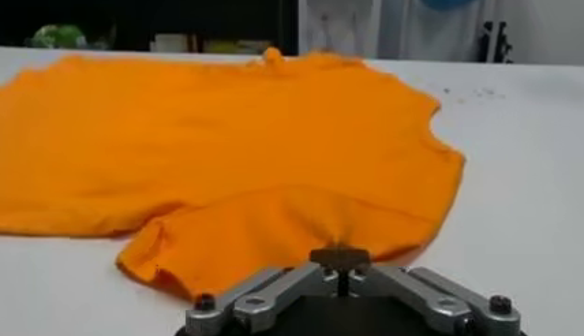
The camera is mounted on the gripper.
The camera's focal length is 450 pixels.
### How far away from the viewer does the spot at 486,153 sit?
0.409 metres

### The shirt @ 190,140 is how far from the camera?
0.431 metres

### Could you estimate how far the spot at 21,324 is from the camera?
0.237 metres

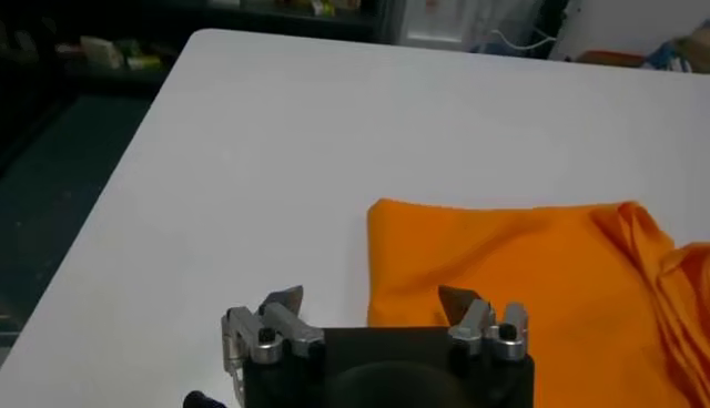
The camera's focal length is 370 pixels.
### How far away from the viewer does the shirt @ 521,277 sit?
0.290 metres

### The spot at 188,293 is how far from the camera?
0.250 metres

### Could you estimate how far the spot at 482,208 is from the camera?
0.343 metres

